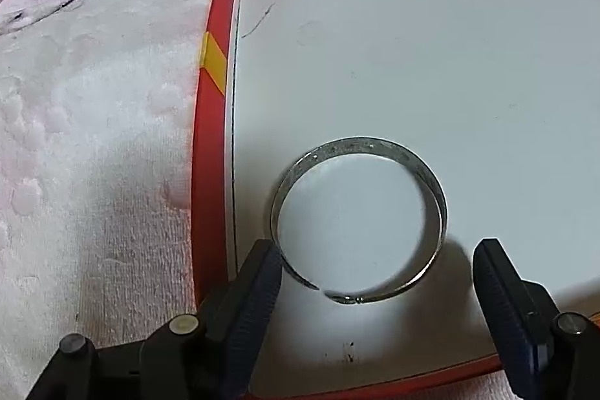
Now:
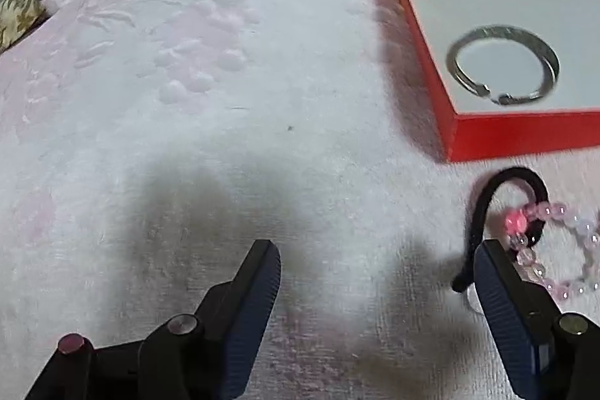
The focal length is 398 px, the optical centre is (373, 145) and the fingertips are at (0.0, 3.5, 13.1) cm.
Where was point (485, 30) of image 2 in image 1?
[335, 146]
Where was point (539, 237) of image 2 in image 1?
out of view
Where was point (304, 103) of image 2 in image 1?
[92, 274]
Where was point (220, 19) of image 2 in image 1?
[23, 128]
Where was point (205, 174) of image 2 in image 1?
[5, 377]
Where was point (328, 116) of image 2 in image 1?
[115, 300]
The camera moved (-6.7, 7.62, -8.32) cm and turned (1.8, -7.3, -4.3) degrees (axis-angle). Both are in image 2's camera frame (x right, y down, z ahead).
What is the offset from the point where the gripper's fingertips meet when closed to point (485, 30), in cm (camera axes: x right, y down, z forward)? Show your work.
Match in image 1: (335, 146)
Lens distortion: small
Corrected for the turn = (335, 146) rotated by (-1.8, 7.3, 4.3) degrees = (385, 158)
Shift in y = 158 − 30 = 128 px
Pixels from centre = 158 − 145 = 13 px
Depth = (focal length × move down − pixels from centre × move ahead) / shift = (398 × 7.62 − 13 × (-8.32)) / 128 = (3032.76 − (-108.16)) / 128 = 3140.92 / 128 = 24.5 cm
Right of the camera ≈ 7.3 cm
Down from the camera ≈ -7.5 cm
From the fingertips = (right, down, depth) − fingertips = (7.3, -7.5, 24.5) − (0.0, 3.5, 13.1) = (7.3, -11.0, 11.4) cm
Is that point where the fingertips would close? no
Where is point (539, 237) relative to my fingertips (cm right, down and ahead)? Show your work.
Match in image 1: out of view, so can't triangulate
Depth ≈ 15.8 cm
Right of the camera ≈ 7.2 cm
Down from the camera ≈ 4.0 cm
From the fingertips = (right, down, depth) − fingertips = (7.2, 4.0, 15.8) − (0.0, 3.5, 13.1) = (7.2, 0.5, 2.7) cm
Is that point where the fingertips would close? no
